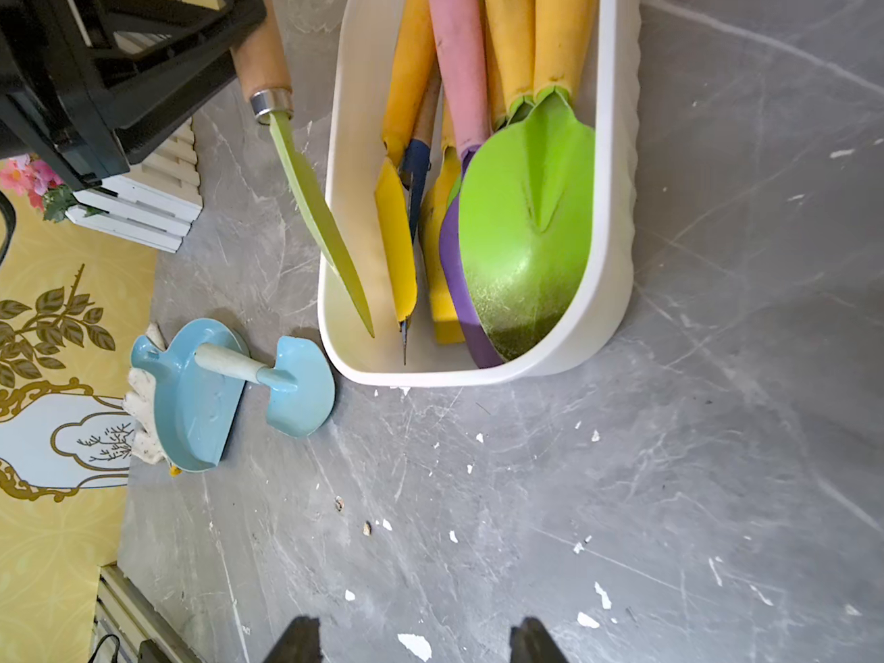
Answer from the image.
If the robot picked up the white storage box at 620,185 and carried it to the light blue shovel at 298,394, would that object end up farther from the camera or closer to it than where it started?
Answer:
farther
Someone wants to drag the light blue shovel at 298,394 to the white storage box at 620,185. Do they drag it right or left in the picture?
Answer:
right
In the image, should the white storage box at 620,185 move up or down to reach the light blue shovel at 298,394?
Answer:
down
